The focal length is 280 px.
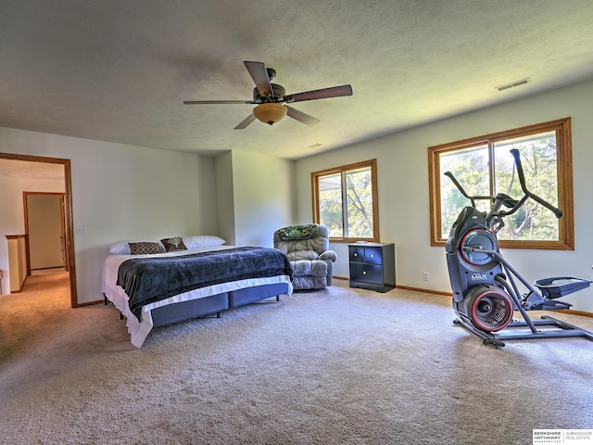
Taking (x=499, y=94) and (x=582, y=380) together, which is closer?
(x=582, y=380)

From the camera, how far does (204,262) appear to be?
3406mm

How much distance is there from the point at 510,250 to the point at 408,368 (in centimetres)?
247

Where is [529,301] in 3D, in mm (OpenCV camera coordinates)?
(2252, 766, 2750)

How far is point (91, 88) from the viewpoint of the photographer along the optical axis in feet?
9.09

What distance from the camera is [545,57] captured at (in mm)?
2549

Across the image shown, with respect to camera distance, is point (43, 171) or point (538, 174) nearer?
point (538, 174)

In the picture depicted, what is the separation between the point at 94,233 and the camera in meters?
4.48

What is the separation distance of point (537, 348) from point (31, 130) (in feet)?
21.1

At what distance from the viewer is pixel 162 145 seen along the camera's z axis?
488 cm

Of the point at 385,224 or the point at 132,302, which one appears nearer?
the point at 132,302

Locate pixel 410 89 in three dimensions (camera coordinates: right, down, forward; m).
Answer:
(1.24, -1.45, 3.10)

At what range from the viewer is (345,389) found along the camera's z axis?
1.96 metres

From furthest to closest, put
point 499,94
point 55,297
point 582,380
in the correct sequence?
point 55,297, point 499,94, point 582,380

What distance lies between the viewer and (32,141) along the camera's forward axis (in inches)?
158

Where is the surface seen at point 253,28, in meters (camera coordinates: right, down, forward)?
(-0.30, -1.37, 2.01)

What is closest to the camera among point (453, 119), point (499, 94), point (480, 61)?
point (480, 61)

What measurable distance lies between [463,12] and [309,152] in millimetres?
3989

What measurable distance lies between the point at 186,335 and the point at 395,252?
11.2ft

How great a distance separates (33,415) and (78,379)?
1.38 feet

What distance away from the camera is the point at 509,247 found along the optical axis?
12.0 ft

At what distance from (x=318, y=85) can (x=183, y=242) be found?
3.38 m

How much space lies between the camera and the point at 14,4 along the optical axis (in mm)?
1707
